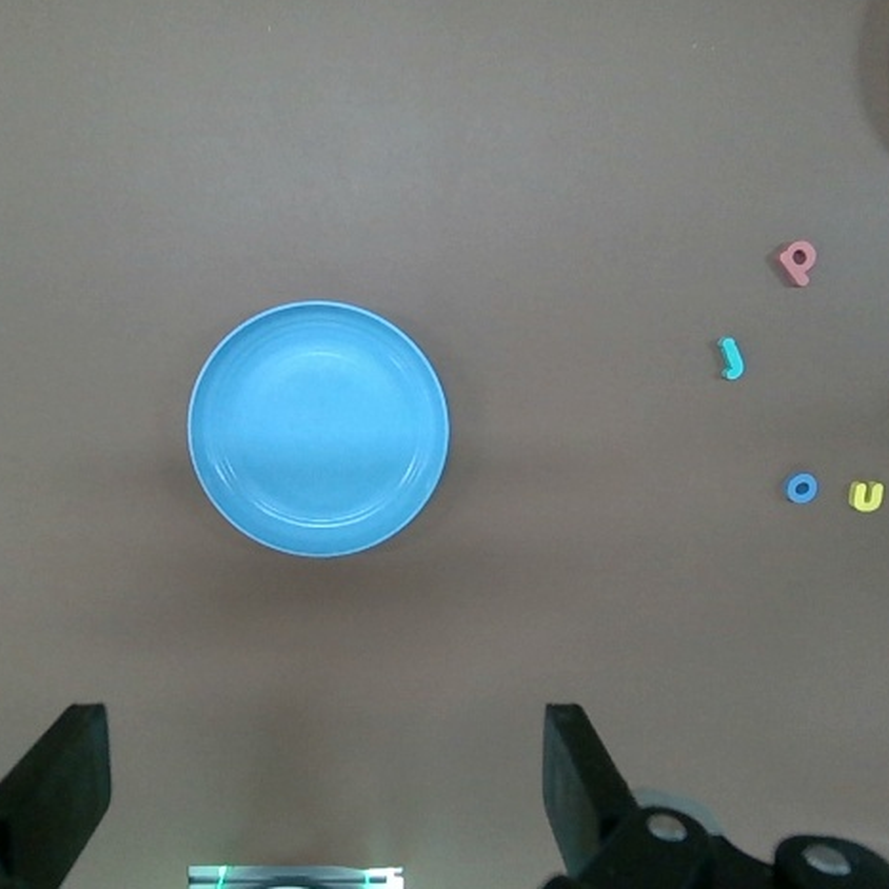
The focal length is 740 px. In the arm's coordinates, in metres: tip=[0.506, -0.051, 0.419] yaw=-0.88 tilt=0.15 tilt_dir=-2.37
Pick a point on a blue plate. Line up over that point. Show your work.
Blue plate: at (316, 431)
Where the gripper would land: (354, 392)
Error right in the image ≈ -0.029 m
Error up in the image ≈ -0.029 m
Image right, in the arm's axes = (cos(yaw), sin(yaw)) = (cos(-0.88), sin(-0.88)) = (0.637, -0.771)
Image up, in the arm's axes = (-sin(yaw), cos(yaw)) = (0.771, 0.637)
Move = error right · image right + error up · image up = -0.029 · (0.637, -0.771) + (-0.029) · (0.771, 0.637) = (-0.041, 0.004) m
Goal = tip + move = (0.506, -0.051) + (-0.041, 0.004) = (0.465, -0.047) m
Distance to move = √((-0.041)² + 0.004²) = 0.041 m
Lined up before moving (within 0.02 m)? 0.041 ≥ 0.02, so no
